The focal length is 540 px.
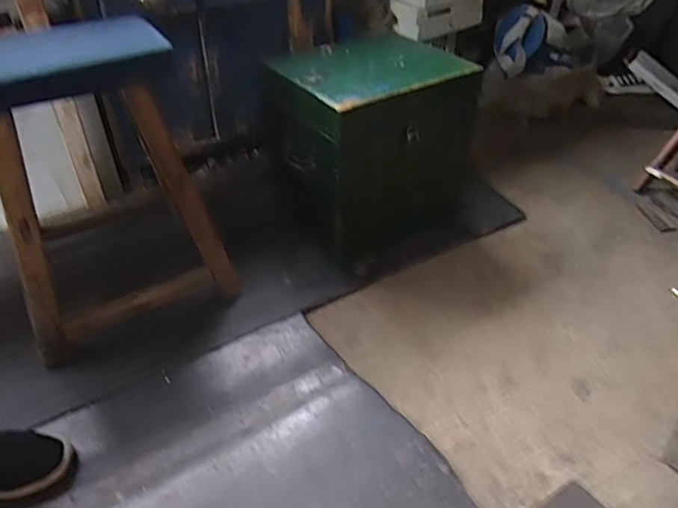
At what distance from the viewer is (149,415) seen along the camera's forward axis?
0.892 m

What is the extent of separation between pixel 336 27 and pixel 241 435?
1001mm

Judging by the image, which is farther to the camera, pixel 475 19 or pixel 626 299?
pixel 475 19

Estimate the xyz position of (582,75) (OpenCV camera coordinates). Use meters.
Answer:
(0.710, -0.519, 1.573)

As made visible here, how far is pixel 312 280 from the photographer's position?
1.118 m

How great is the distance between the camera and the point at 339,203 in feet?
3.383

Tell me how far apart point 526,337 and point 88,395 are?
0.803 meters

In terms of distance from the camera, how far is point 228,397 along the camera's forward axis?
0.914 metres

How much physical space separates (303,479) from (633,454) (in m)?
0.517

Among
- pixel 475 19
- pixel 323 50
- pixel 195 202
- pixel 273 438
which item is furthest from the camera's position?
pixel 475 19

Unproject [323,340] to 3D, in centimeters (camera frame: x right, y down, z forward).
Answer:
(-3.0, 16.3, 102.2)

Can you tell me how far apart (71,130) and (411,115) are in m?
0.708

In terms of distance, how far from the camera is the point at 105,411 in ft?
2.939

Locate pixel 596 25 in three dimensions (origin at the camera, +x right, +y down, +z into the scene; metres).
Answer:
(0.713, -0.635, 1.497)

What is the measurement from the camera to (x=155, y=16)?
107.2cm

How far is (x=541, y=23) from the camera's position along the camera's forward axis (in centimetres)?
137.7

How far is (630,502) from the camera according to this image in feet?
2.573

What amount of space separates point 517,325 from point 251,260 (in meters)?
0.555

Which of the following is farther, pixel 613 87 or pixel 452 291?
pixel 613 87

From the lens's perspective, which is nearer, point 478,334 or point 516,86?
point 478,334

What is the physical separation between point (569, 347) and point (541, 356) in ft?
0.200

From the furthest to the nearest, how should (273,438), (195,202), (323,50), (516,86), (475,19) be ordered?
(516,86)
(475,19)
(323,50)
(195,202)
(273,438)

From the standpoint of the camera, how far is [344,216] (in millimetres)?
1041
